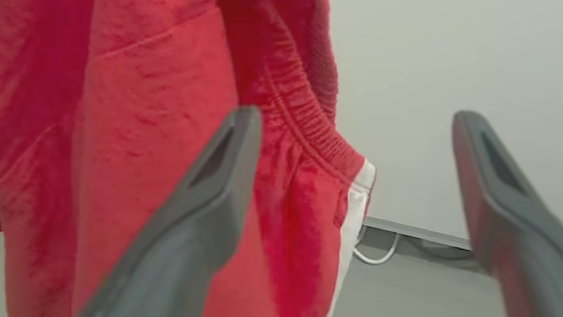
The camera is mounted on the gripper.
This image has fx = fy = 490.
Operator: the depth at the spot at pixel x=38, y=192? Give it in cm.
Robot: 18.1 centimetres or so.
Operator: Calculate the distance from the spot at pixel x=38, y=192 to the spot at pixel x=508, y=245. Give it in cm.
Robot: Somewhere around 15.8 centimetres.
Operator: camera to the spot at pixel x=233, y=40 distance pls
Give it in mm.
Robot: Around 168 millimetres.
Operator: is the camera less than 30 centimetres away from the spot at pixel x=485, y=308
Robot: no
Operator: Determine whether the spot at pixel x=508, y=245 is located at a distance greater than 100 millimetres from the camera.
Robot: no
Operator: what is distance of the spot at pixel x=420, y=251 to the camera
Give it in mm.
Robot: The depth is 887 millimetres.
